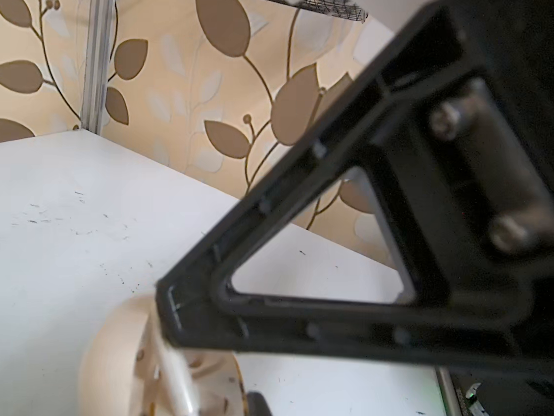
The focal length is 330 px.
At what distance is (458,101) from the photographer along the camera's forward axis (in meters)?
0.070

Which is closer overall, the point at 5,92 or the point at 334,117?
the point at 334,117

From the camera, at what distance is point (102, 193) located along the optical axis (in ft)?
1.529

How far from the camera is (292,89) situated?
632 mm

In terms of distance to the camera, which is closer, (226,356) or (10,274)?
(226,356)

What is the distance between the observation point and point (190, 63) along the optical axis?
0.654 metres

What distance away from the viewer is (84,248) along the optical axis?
1.137ft

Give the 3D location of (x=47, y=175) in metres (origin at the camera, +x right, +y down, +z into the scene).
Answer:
(-0.354, -0.048, 0.451)

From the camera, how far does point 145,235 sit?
16.41 inches

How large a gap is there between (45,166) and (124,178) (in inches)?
4.95

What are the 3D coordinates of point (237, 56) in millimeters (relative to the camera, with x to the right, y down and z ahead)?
(-80, -265, 635)

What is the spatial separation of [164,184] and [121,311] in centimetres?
52.6

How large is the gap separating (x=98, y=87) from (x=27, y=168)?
310 mm

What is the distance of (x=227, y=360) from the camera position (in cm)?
8.4

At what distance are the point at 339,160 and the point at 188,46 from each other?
0.668 m

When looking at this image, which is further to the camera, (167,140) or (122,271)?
(167,140)

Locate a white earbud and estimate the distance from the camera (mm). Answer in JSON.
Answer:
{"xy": [182, 390], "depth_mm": 68}

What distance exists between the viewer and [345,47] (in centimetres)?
59.9
